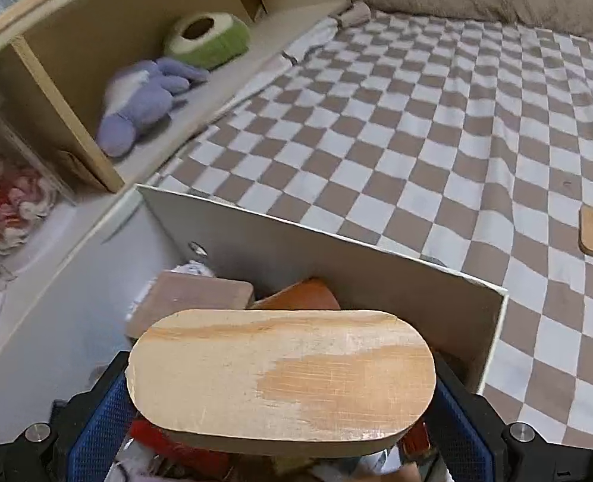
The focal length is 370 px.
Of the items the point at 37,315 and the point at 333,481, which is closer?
the point at 333,481

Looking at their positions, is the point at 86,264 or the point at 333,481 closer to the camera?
the point at 333,481

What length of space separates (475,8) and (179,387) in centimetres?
80.3

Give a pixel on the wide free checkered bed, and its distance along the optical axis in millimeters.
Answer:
(455, 133), 390 millimeters

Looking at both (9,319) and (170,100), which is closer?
(9,319)

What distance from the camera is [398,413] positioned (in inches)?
3.26

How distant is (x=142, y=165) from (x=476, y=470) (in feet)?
1.638

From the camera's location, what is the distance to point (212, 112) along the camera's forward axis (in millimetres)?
528

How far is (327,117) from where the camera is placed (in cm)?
46.3

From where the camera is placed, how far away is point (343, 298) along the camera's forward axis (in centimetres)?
22.2

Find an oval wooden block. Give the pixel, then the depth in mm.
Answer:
(282, 377), 90 mm

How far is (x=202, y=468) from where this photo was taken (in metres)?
0.160

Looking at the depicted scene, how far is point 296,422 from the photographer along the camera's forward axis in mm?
82

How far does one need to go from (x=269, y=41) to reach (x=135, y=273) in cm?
58.0

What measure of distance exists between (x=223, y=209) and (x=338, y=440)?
172mm

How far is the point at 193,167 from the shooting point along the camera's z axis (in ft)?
1.500

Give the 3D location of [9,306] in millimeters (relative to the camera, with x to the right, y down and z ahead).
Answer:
(-374, 82, 368)

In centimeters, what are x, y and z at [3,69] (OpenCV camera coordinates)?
(-35.0, -21.5, 30.3)

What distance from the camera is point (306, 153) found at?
42.6 centimetres
